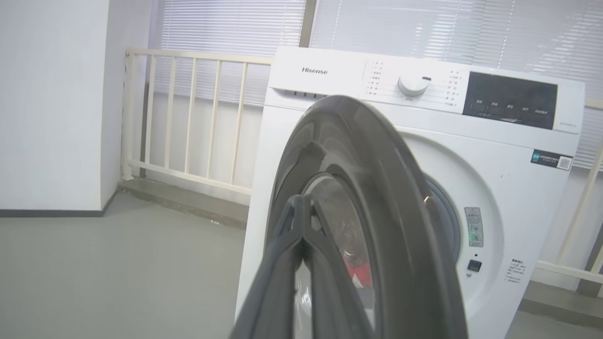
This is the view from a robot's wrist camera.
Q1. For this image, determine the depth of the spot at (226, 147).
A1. Looks like 1220 mm.

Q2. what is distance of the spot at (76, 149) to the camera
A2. 934 mm from the camera.

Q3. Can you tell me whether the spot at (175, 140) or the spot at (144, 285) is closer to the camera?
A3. Going with the spot at (144, 285).

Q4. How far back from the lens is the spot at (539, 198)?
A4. Its depth is about 370 mm.

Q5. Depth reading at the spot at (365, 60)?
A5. The camera is 453 mm from the spot at (365, 60).

